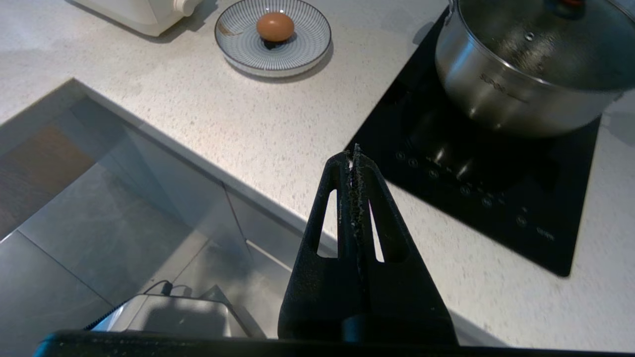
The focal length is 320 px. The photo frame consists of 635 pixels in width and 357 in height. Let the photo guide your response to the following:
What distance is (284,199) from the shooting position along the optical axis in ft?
1.288

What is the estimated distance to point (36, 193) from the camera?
3.784 ft

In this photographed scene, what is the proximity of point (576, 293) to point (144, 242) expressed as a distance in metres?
1.242

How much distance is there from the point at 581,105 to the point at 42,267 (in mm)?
1496

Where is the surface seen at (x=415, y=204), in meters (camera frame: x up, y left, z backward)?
(-0.030, -0.122, -0.405)

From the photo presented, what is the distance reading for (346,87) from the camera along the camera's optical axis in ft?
1.623

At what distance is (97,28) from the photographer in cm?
51.2

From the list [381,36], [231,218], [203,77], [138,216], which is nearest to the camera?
[203,77]

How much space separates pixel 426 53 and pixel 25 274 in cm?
139.5

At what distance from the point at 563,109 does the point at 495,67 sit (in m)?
0.098

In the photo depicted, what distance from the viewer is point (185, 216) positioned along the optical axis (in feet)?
3.288

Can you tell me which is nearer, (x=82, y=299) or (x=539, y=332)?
(x=539, y=332)

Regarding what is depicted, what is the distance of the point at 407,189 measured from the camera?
1.346 feet

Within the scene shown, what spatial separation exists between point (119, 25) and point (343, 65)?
0.374 m

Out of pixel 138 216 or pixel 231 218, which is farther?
pixel 138 216

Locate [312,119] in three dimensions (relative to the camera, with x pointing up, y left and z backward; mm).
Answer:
(86, 10, -458)

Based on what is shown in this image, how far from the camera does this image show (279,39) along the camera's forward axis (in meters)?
0.504

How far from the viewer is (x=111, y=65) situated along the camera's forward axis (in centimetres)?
47.6

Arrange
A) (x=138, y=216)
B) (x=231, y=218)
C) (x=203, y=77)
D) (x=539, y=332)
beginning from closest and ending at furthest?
(x=539, y=332) → (x=203, y=77) → (x=231, y=218) → (x=138, y=216)

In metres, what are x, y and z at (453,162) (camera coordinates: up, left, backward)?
(0.024, -0.183, -0.438)

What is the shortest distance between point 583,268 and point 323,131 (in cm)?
36.8

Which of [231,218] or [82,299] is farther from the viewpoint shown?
[82,299]

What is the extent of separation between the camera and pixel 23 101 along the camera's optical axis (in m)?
0.430
